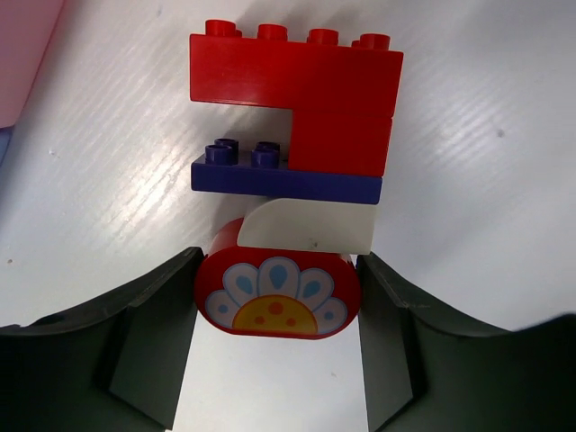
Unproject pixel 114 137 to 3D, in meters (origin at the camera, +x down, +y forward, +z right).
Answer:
(-0.034, 0.146, -0.072)

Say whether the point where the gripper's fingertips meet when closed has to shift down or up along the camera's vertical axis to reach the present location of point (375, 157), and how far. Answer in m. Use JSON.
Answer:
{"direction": "up", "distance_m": 0.036}

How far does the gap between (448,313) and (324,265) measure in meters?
0.051

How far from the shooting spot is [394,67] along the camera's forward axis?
0.342 feet

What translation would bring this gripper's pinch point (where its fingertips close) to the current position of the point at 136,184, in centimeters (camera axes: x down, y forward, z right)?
(-3.2, 0.4, -6.0)

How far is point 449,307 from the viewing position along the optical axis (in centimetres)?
8.8

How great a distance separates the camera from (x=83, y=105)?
0.464 feet

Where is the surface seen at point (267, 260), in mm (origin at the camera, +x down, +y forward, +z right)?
(15, 125, -7)

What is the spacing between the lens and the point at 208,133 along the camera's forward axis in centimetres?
14.7

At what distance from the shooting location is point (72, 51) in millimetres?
134

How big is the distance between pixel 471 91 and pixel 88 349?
158 millimetres

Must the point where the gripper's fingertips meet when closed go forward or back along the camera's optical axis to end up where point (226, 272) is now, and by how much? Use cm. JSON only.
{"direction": "back", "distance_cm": 2.3}

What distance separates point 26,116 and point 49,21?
0.128 feet

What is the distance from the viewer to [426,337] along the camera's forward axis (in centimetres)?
6.6

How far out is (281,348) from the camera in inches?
7.40

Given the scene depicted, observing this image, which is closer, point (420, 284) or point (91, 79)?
point (91, 79)

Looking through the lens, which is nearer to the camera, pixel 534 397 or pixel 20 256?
pixel 534 397

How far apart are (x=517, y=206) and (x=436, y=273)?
4.8cm

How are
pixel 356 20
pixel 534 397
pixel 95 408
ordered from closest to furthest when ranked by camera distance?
pixel 534 397, pixel 95 408, pixel 356 20

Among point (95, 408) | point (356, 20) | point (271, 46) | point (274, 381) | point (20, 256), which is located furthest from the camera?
point (274, 381)

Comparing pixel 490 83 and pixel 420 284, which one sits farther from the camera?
pixel 420 284

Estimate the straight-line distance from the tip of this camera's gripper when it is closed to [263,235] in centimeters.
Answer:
2.9

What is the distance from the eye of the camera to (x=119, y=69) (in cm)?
13.7

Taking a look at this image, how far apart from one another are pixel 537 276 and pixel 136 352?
18.8cm

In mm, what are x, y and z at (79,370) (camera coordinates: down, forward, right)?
(28, 64, -38)

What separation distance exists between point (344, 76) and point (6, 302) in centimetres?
18.9

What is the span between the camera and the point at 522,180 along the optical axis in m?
0.159
